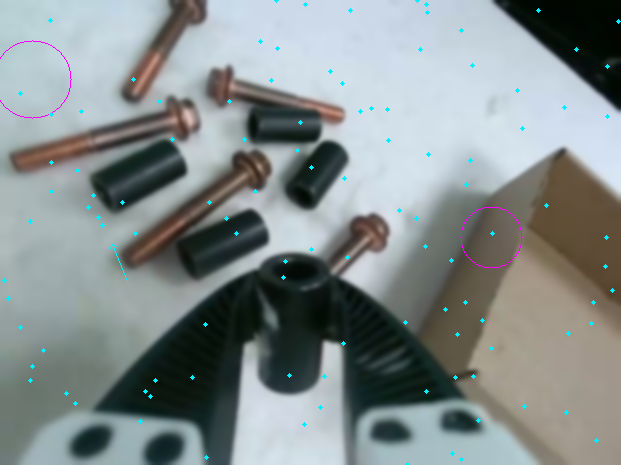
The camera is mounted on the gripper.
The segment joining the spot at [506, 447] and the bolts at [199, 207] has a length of 15.0 cm.
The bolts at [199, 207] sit 18.9 cm from the camera.
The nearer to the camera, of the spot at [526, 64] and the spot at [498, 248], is the spot at [498, 248].
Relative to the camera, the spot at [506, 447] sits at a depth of 7.4 cm.
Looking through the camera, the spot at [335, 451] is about 17.3 cm away.
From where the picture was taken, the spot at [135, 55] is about 22.9 cm away.
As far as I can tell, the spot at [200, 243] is 17.5 cm from the camera.
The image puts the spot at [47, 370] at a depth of 15.1 cm.
